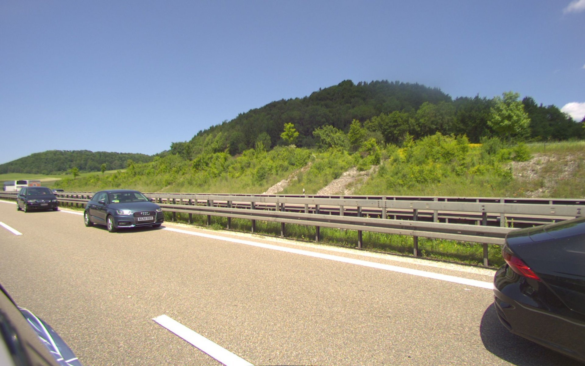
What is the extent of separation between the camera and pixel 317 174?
40723mm

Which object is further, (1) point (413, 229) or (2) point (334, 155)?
(2) point (334, 155)

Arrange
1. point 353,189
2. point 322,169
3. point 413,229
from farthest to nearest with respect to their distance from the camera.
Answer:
point 322,169, point 353,189, point 413,229

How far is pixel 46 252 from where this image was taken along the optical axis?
7.14 metres

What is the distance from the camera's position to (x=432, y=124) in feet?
261

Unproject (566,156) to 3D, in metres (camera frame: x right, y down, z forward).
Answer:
(24.28, -2.19, 26.48)

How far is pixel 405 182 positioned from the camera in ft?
98.9

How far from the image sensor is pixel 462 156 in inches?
1293

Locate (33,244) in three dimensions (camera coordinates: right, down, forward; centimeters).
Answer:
(-679, 162, 809)

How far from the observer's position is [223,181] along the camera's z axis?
5357 centimetres

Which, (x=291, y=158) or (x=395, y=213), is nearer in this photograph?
(x=395, y=213)

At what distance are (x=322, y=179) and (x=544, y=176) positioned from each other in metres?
22.2

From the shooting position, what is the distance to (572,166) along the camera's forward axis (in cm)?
2486

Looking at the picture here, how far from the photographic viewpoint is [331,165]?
41.7 m

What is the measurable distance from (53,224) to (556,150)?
38376 mm

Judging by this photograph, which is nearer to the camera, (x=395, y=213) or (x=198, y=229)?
(x=395, y=213)

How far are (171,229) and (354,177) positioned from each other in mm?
29835

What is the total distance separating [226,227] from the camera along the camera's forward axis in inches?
440

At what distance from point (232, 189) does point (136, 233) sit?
37726mm

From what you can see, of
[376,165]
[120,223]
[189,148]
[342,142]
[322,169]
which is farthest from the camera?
[189,148]

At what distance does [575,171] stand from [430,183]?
34.0 ft

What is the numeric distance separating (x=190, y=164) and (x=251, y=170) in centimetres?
2490

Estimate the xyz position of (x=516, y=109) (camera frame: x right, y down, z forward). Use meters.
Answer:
(23.65, -7.29, 31.46)
